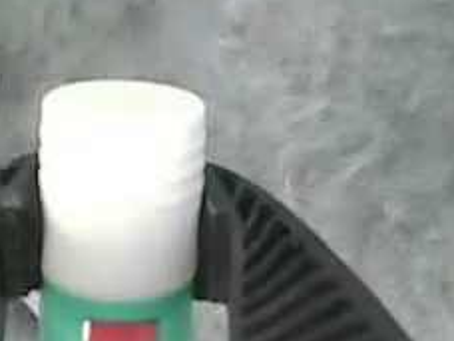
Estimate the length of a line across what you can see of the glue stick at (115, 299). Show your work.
Real size ≈ 2.0 cm
Endpoints: (41, 299), (191, 300)
Size in pixels = √((191 − 41)² + (300 − 299)²) = 150 px
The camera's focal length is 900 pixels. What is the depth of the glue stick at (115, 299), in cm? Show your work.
Distance from the camera = focal length × real size / size in pixels = 900 × 2.0 / 150 = 12.0 cm
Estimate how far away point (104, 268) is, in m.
0.12
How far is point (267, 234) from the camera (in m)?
0.11
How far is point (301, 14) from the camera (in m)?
0.24
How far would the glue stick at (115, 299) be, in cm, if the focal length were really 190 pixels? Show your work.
Distance from the camera = focal length × real size / size in pixels = 190 × 2.0 / 150 = 2.5 cm
